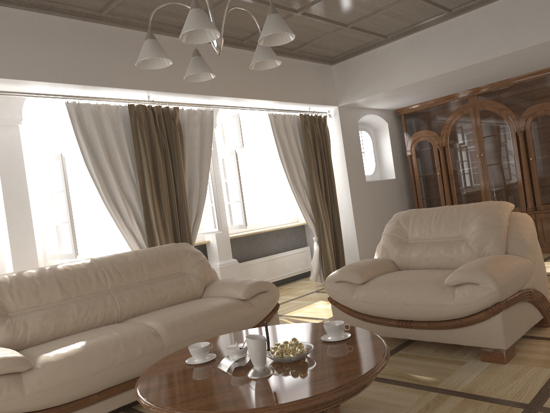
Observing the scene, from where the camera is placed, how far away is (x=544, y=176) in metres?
6.06

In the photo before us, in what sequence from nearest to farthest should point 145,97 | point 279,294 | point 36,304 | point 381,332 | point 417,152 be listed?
point 36,304
point 381,332
point 279,294
point 145,97
point 417,152

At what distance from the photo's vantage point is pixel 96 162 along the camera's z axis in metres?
4.20

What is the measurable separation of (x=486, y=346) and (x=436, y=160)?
4.63 m

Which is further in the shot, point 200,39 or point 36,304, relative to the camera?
point 36,304

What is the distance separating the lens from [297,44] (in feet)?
18.1

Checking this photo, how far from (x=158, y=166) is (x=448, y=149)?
437 cm

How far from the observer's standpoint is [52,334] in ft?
9.63

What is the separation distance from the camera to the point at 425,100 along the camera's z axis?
6964 millimetres

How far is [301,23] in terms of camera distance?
16.0ft

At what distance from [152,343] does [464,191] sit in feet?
17.5

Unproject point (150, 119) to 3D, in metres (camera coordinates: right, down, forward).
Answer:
(-1.18, -0.82, 4.48)

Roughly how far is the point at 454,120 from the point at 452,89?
554 millimetres

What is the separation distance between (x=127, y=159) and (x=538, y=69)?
16.5ft

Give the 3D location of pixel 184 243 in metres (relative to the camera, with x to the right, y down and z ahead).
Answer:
(-0.76, 0.32, 4.02)

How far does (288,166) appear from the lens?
586cm

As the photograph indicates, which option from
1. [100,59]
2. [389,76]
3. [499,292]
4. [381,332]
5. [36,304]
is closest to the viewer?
[499,292]

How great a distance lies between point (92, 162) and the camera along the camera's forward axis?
4107 mm

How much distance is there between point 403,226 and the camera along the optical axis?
380cm

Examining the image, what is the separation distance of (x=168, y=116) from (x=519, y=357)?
3.55 metres

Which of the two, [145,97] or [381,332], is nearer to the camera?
[381,332]

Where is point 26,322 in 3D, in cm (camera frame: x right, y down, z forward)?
(-149, 70, 285)
